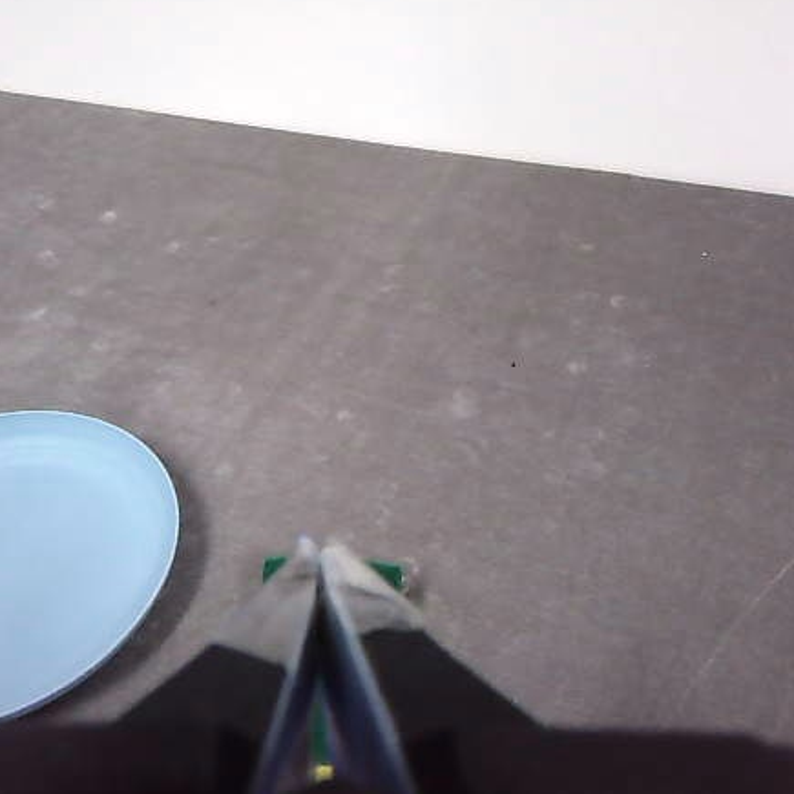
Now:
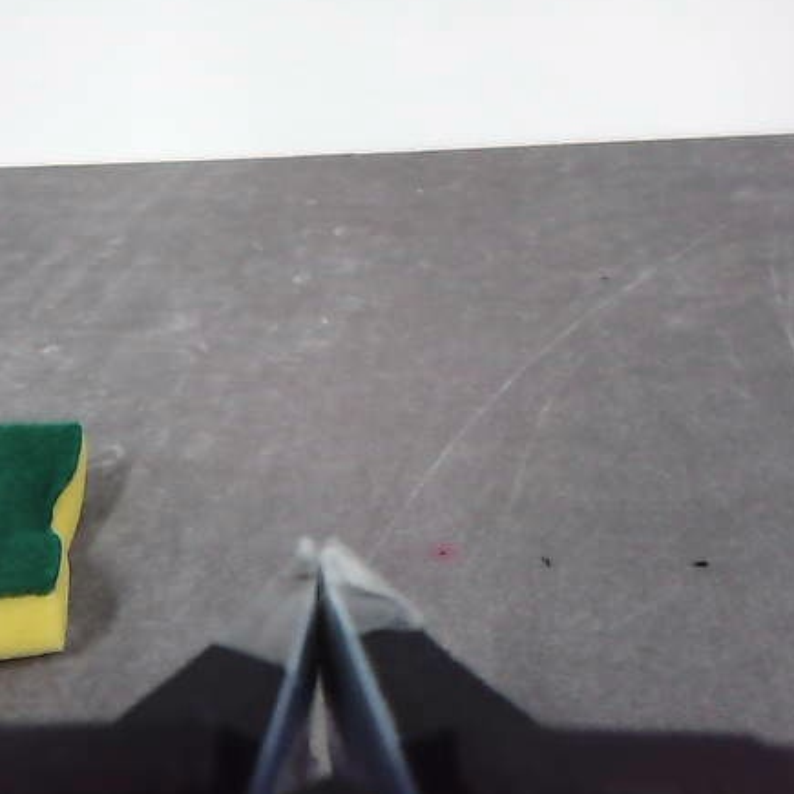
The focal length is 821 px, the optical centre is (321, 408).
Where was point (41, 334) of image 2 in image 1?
[334, 392]
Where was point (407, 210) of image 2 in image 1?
[690, 284]
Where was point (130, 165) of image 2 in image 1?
[399, 148]
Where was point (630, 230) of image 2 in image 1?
out of view
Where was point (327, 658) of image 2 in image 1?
on the gripper
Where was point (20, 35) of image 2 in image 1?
[319, 8]
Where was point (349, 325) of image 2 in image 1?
[626, 449]
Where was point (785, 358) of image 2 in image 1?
out of view
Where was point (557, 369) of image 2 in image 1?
out of view
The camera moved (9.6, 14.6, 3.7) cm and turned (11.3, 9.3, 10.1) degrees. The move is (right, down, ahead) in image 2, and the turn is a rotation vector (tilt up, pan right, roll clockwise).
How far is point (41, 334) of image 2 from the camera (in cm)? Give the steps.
Same point in image 1: (334, 392)
Lens distortion: small
Corrected for the turn = (334, 392) rotated by (-11.3, -9.3, -10.1) degrees = (211, 566)
Disparity in y = 566 − 334 = 232 px
Pixels from centre = 566 − 408 = 158 px
Depth = (focal length × move down − pixels from centre × move ahead) / disparity = (821 × 14.6 − 158 × 3.7) / 232 = (11986.6 − 584.6) / 232 = 11402 / 232 = 49.1 cm
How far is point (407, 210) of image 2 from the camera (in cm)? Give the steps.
Same point in image 1: (690, 284)
Lens distortion: small
Corrected for the turn = (690, 284) rotated by (-11.3, -9.3, -10.1) degrees = (524, 402)
Disparity in y = 402 − 210 = 192 px
Pixels from centre = 402 − 408 = -6 px
Depth = (focal length × move down − pixels from centre × move ahead) / disparity = (821 × 14.6 − (-6) × 3.7) / 192 = (11986.6 − (-22.2)) / 192 = 12008.8 / 192 = 62.5 cm
